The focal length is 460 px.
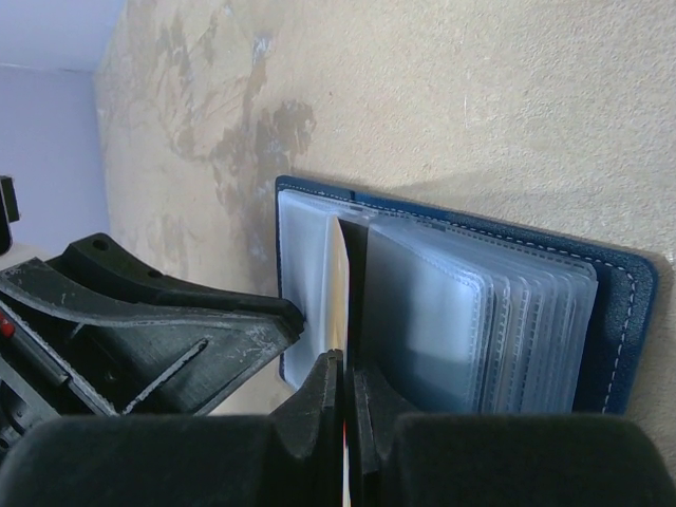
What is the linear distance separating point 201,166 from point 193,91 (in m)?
0.05

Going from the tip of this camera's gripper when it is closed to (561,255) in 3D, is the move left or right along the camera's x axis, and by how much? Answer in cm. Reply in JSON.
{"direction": "right", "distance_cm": 5.0}

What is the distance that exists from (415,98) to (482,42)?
28 mm

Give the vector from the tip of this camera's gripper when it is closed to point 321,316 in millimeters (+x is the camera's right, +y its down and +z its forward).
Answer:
(-9, -12, 39)

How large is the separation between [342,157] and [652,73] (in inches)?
4.31

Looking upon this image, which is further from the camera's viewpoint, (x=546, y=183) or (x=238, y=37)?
(x=238, y=37)

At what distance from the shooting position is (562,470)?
3.1 centimetres

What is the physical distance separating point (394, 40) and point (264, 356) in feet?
0.40

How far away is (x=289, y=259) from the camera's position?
205 mm

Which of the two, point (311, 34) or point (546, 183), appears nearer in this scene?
point (546, 183)

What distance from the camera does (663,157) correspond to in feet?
0.29

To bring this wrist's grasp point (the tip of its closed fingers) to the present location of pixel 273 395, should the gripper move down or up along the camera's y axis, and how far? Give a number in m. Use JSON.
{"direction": "down", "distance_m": 0.043}

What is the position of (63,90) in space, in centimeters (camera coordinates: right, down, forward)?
(-40.1, -23.9, 68.0)

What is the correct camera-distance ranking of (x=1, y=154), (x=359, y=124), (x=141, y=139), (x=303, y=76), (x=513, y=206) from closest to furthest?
(x=513, y=206) → (x=359, y=124) → (x=303, y=76) → (x=141, y=139) → (x=1, y=154)

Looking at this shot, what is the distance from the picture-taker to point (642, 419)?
0.10 metres

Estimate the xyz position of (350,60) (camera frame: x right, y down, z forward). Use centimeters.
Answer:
(0.5, -7.1, 16.9)

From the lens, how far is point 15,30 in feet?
1.71

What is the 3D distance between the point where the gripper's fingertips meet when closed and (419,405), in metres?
0.03

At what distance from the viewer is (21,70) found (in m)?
0.65

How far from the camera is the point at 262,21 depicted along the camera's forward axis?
8.79 inches

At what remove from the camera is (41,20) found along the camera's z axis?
49.9 centimetres

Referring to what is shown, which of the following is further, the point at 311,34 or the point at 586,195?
the point at 311,34

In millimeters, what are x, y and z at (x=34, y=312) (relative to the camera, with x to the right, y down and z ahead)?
(-127, 25, 193)

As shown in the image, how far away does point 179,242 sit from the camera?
0.39 metres

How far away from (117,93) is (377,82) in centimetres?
48.6

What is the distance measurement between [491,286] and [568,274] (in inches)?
0.69

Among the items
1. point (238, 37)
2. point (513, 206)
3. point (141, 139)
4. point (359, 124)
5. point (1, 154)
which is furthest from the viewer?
point (1, 154)
